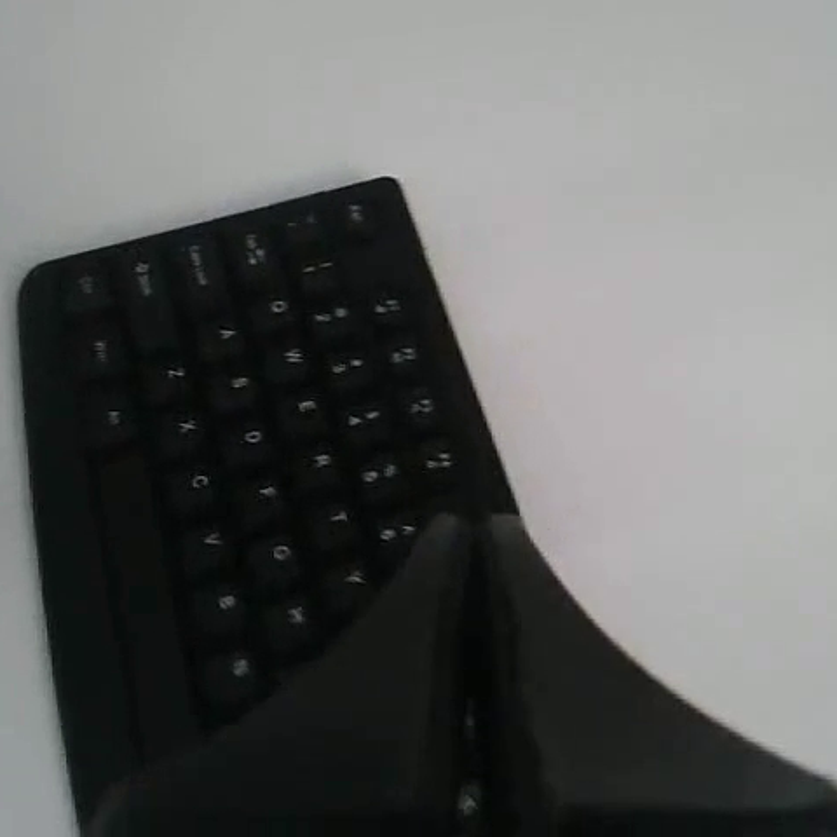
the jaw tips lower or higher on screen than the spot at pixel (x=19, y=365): lower
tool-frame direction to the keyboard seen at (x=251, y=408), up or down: down
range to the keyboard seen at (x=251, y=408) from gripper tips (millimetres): 174
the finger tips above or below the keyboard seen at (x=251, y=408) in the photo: below
